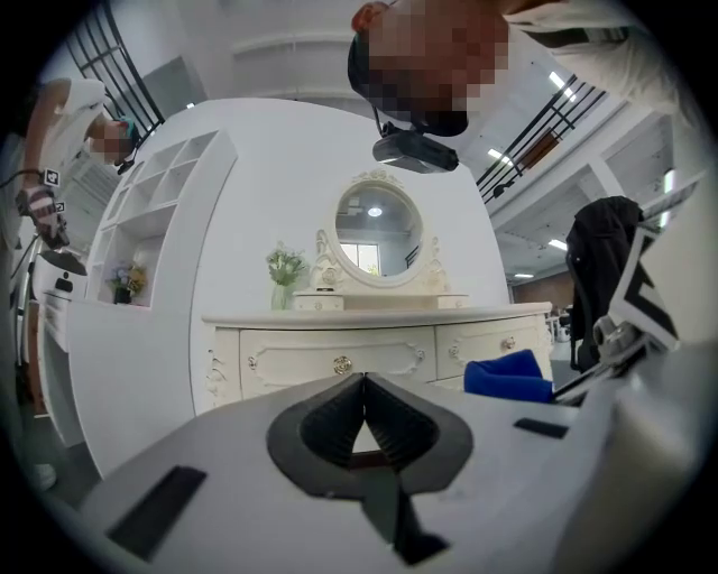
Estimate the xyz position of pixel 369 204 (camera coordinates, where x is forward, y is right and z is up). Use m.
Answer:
(0.879, 0.056, 0.464)

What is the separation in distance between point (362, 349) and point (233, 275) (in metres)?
0.761

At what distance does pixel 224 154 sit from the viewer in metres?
0.753

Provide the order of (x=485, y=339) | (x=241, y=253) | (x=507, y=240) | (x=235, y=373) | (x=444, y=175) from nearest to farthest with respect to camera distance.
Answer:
(x=235, y=373) → (x=485, y=339) → (x=241, y=253) → (x=444, y=175) → (x=507, y=240)

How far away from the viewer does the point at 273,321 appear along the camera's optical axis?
27.7cm

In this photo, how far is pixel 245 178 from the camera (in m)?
0.845

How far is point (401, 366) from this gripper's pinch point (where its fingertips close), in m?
0.243

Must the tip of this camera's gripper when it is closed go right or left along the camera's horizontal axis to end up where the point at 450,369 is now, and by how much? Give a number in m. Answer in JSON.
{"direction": "right", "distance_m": 0.195}

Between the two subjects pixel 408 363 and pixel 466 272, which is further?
pixel 466 272

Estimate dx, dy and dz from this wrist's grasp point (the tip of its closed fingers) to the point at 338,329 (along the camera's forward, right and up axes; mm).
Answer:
(191, -47, -21)

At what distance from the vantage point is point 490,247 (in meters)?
0.950

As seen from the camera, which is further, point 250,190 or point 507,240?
point 507,240

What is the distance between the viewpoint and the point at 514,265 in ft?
13.565

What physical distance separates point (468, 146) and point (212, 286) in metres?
5.515

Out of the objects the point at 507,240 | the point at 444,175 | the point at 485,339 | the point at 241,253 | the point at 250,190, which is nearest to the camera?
the point at 485,339

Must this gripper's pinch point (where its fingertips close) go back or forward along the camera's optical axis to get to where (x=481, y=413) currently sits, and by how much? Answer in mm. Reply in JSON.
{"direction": "back", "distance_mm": 59}

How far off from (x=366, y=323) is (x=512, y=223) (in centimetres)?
380.2

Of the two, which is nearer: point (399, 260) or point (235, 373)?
point (235, 373)

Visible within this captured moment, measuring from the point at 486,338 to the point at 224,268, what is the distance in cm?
107.2

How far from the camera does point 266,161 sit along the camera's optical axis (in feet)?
2.893

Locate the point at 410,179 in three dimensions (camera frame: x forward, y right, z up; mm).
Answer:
(927, 314, 676)

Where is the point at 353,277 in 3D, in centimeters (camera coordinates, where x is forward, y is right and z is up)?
(74.8, -2.5, 4.7)

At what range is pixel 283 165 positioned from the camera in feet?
2.886

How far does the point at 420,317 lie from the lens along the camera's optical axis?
1.085ft

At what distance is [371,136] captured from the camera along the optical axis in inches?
40.38

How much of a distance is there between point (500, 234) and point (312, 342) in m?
4.242

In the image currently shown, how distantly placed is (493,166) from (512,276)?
405.6cm
